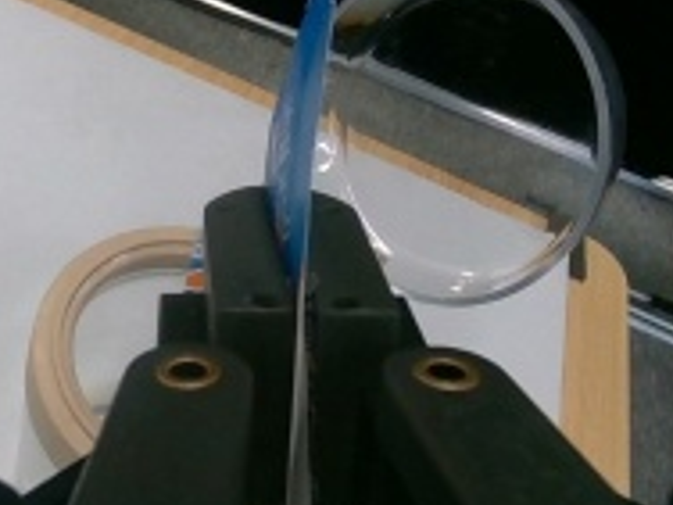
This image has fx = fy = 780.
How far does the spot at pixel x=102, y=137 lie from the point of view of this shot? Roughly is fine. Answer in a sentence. The picture puts the spot at pixel x=102, y=137 at a depth of 350 millimetres.
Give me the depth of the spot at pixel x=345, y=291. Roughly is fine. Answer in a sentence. The camera sees the spot at pixel x=345, y=291 at a depth of 92 millimetres.
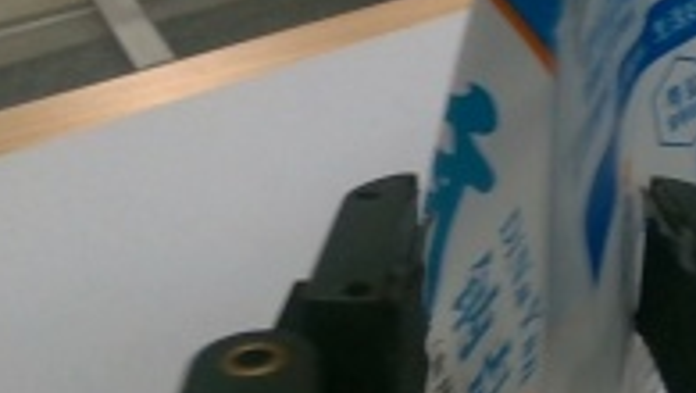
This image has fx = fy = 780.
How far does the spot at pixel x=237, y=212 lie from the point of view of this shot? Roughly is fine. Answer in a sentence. The picture puts the spot at pixel x=237, y=212 at a depth of 284 millimetres.
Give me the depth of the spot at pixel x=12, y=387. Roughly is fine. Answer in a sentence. The camera sees the spot at pixel x=12, y=387 at a depth of 235 millimetres.
